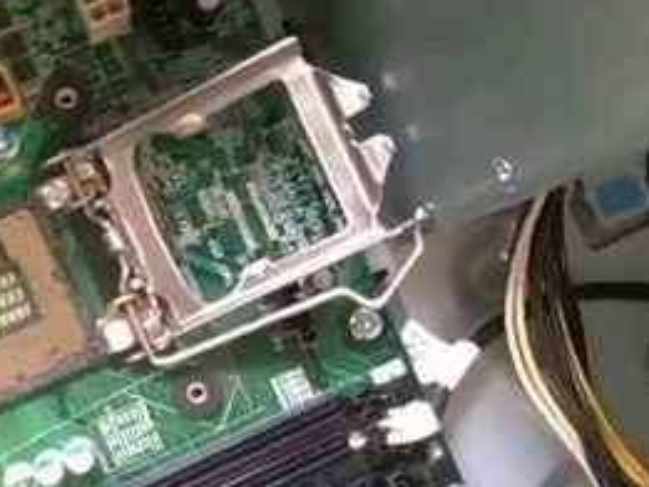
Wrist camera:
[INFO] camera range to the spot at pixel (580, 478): 25.5 cm
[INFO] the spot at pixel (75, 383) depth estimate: 21.9 cm
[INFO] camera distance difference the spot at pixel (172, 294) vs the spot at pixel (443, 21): 4.3 cm
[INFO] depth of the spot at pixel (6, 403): 21.4 cm
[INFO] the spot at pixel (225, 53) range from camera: 23.5 cm
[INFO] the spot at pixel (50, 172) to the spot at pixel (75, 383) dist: 4.9 cm
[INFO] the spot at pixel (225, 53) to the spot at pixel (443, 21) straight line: 7.5 cm
